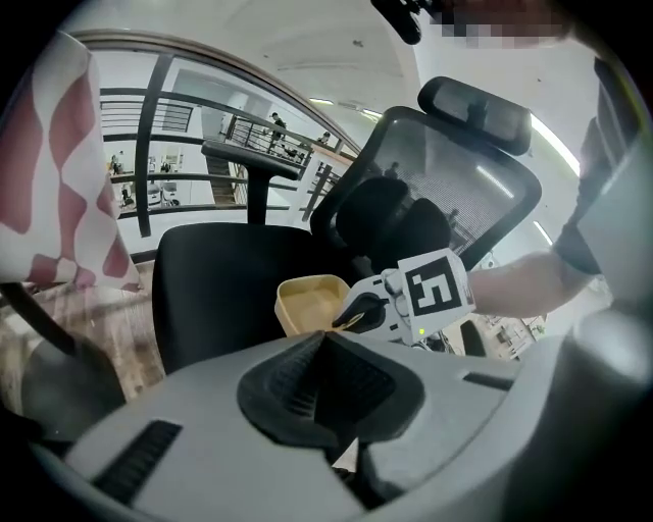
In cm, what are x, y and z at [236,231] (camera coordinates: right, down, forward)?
(-21.0, -6.0, 33.6)

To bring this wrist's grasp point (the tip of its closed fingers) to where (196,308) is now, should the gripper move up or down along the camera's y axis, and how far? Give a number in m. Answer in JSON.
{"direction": "down", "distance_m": 0.024}

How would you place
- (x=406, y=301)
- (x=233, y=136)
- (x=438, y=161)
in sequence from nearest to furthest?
(x=406, y=301), (x=438, y=161), (x=233, y=136)

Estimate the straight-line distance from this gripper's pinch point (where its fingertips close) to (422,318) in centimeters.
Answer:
9.2

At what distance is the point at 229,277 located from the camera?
25.3cm

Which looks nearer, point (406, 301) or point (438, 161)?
point (406, 301)

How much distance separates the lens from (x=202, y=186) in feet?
7.882

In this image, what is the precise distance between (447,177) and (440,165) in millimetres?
41

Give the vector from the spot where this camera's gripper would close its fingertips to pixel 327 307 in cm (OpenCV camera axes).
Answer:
(-0.2, 4.3, 17.4)

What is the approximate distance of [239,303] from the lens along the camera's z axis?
23.2cm

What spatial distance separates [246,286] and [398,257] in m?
0.361

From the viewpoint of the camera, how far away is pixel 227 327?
0.635ft

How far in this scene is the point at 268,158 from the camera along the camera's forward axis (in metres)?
0.310

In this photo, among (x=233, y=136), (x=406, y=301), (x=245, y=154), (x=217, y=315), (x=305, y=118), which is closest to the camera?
(x=406, y=301)

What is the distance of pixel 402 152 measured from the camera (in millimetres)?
363

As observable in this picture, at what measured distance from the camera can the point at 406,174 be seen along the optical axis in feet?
1.180

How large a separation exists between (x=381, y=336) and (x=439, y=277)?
0.110 m

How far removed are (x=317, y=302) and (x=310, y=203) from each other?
4.126ft

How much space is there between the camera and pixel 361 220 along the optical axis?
0.422 m

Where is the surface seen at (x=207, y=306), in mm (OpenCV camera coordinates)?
(-178, 76, 197)

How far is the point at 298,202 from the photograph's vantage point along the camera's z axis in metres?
1.044

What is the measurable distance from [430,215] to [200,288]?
1.657 ft

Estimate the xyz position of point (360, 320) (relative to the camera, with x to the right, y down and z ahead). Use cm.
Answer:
(6.1, 10.6, 24.0)

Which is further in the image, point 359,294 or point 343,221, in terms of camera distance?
point 343,221

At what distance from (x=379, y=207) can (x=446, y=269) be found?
1.008 ft

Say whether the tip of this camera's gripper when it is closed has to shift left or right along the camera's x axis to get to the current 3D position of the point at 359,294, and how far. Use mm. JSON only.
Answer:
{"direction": "right", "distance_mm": 46}

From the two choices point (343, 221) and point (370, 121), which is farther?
point (370, 121)
